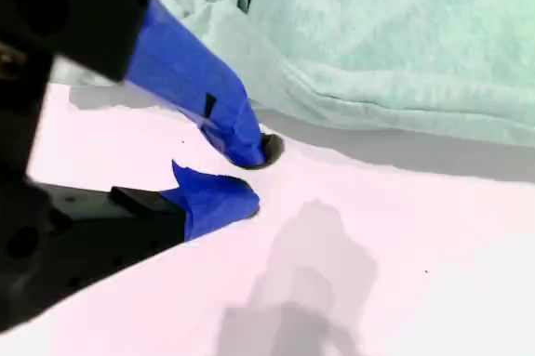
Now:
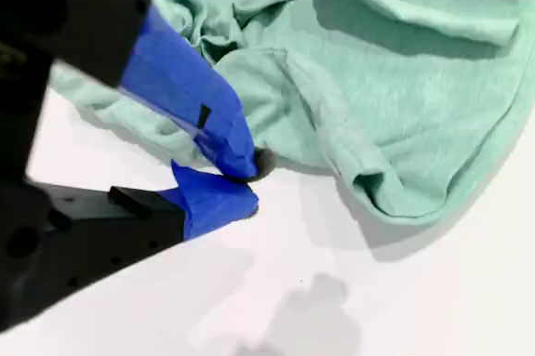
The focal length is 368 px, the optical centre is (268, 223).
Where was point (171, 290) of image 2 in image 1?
[232, 329]
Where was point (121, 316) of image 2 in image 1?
out of view
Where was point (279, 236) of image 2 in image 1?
[383, 236]
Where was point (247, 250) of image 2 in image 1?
[335, 262]
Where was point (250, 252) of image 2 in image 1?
[341, 264]
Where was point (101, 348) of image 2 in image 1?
out of view
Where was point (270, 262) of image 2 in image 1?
[374, 275]
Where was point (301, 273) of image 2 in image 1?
[429, 287]
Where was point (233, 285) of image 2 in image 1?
[321, 315]
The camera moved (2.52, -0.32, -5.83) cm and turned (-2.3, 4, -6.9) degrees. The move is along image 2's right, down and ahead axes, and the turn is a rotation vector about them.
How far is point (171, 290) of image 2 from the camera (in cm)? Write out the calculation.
In image 1: (232, 329)
Lens distortion: small
With the camera's turn undone = (232, 329) rotated by (2.3, -4, 6.9) degrees = (195, 308)
Disparity in x = 195 − 171 = 24 px
Pixels from centre = 195 − 268 = -73 px
Depth = (focal length × move right − pixels from centre × move ahead) ÷ disparity = (368 × 2.52 − (-73) × (-5.83)) ÷ 24 = (927.36 − 425.59) ÷ 24 = 501.77 ÷ 24 = 20.9 cm
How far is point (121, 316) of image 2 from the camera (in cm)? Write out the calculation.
In image 1: out of view, so can't triangulate
Depth by eye ≈ 22.4 cm
